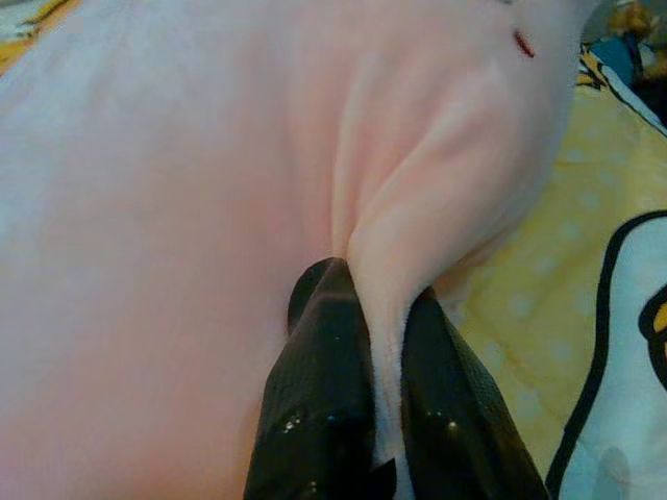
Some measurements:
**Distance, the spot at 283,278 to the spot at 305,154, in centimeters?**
3.5 centimeters.

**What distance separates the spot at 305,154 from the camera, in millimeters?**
113 millimeters.

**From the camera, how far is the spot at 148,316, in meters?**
0.091 meters.

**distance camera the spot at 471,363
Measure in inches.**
2.5 inches.

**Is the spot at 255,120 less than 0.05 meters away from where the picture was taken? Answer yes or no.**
No.

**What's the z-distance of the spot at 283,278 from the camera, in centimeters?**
10.1 centimeters.

